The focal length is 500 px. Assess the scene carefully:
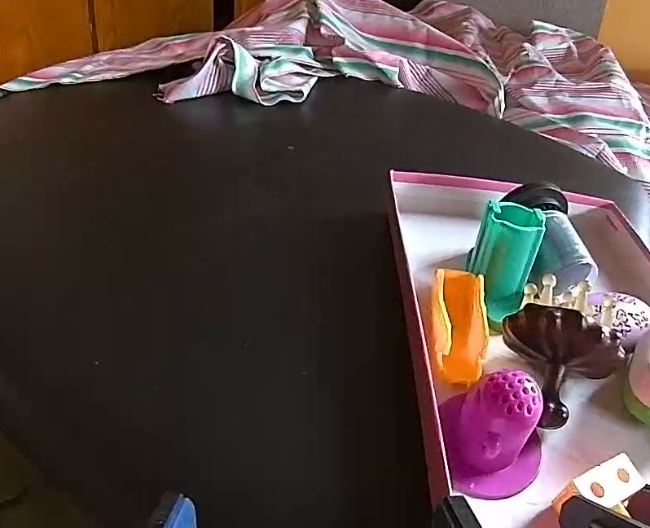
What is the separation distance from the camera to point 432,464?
0.187 m

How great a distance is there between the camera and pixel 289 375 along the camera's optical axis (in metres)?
0.248

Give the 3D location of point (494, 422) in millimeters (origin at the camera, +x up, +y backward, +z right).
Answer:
(-61, -186, 69)

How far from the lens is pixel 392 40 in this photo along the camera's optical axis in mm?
695

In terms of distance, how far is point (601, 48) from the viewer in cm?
77.2

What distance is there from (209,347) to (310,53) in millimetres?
504

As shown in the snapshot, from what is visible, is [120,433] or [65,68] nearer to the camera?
[120,433]

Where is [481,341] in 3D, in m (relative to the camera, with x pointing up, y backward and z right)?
(-0.036, -0.238, 0.078)

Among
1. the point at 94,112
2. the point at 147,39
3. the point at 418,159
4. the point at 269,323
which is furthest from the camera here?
the point at 147,39

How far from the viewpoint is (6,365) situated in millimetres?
242

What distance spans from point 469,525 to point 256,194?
12.66 inches

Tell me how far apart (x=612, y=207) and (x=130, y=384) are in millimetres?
369

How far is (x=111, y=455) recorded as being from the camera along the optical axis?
0.204 metres

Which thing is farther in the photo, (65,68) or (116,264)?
(65,68)

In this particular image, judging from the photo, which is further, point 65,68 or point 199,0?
point 199,0

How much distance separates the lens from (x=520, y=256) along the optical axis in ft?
0.885

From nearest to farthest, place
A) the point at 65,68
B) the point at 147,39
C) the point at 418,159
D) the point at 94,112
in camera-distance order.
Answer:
the point at 418,159
the point at 94,112
the point at 65,68
the point at 147,39

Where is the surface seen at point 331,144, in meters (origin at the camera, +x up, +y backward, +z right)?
(0.113, -0.464, 0.007)

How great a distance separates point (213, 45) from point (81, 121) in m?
0.173

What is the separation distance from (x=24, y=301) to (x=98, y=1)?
838 mm

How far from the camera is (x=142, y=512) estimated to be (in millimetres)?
184

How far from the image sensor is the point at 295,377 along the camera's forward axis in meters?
0.247

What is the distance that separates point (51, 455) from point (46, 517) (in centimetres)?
57.7
